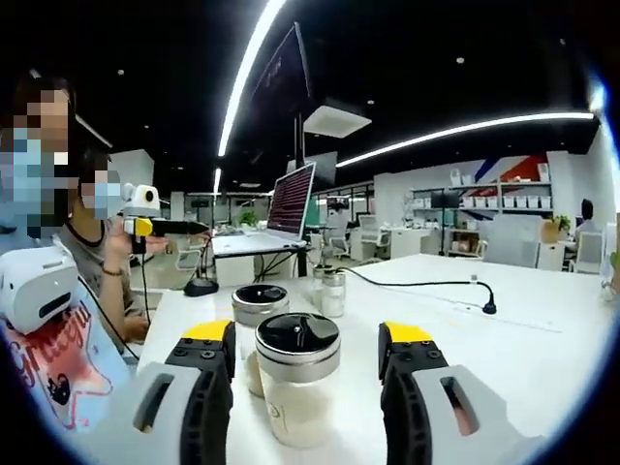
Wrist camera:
From the lens, the seasoning jar at (295, 383) is about 0.09m away.
The range from the camera to the point at (215, 124) is 3.02m.
The distance from the camera to the point at (220, 330) is 0.09m.
The point at (224, 183) is at a depth of 4.85m.
